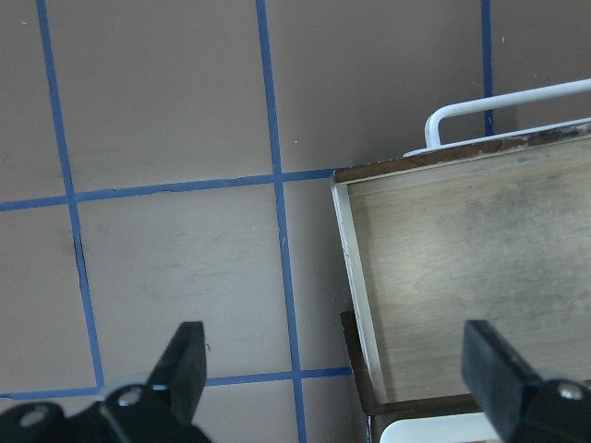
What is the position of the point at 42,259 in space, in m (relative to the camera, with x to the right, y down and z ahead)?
(-0.305, 0.046, 0.503)

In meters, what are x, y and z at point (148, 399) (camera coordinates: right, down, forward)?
(-0.035, 0.041, 0.098)

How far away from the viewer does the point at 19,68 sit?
1.565 ft

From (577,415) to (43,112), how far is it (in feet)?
1.803

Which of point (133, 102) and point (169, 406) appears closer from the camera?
point (169, 406)

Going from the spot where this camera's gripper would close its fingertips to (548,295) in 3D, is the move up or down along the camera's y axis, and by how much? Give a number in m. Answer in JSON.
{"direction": "down", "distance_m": 0.027}

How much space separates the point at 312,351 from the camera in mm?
513

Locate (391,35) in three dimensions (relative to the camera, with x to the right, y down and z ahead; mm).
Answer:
(97, -201, 468)

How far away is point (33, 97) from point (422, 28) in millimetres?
436

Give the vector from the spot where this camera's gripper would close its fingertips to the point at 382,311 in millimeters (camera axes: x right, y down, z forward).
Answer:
(58, 41, 219)

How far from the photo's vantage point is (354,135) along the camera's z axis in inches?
18.98

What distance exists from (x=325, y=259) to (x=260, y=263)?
7.5 centimetres

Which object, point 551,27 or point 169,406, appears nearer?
point 169,406

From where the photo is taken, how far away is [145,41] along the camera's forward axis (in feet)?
1.548

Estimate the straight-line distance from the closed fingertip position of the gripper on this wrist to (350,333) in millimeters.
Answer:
297

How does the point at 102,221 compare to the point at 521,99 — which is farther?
the point at 102,221

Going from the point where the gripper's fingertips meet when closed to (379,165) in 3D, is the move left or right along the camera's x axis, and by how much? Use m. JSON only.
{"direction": "right", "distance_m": 0.043}

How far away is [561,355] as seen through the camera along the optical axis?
375 millimetres

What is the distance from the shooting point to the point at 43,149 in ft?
1.600

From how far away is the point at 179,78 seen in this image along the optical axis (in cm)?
47.6

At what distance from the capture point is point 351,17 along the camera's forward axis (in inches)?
18.37

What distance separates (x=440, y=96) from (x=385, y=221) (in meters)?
0.187

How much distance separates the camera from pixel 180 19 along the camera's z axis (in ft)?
1.537

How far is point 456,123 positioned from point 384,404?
1.032 feet

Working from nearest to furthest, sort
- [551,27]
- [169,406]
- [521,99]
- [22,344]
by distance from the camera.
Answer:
[169,406]
[521,99]
[551,27]
[22,344]

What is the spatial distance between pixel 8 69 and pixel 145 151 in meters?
0.175

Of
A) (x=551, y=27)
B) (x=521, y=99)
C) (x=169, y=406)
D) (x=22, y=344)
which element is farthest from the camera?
(x=22, y=344)
